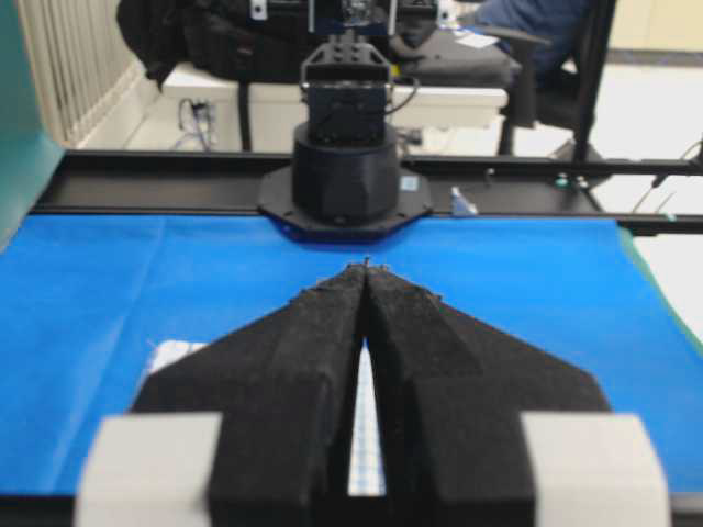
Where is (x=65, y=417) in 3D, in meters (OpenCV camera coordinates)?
(-0.204, 0.119, 0.521)

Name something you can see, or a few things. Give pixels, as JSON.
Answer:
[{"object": "towel", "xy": [366, 438]}]

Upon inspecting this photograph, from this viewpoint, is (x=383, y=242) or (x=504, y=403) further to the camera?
(x=383, y=242)

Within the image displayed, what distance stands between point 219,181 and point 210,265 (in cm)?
21.9

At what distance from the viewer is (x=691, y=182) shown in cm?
92.6

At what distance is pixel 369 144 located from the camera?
72.4 cm

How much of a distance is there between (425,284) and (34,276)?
15.35 inches

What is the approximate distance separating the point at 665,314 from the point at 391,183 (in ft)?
0.994

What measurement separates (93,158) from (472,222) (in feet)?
1.673

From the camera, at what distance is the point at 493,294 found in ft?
2.235

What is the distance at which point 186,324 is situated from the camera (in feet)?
2.064

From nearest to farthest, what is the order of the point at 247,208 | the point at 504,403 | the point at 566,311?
the point at 504,403
the point at 566,311
the point at 247,208

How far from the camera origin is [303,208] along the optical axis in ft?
2.548

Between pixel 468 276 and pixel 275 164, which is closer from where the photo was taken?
pixel 468 276

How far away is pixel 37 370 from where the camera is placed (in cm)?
56.9

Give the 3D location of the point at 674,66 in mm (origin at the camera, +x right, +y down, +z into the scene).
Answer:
(1948, -1117, 4027)

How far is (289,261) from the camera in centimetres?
72.8

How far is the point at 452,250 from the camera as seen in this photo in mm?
754
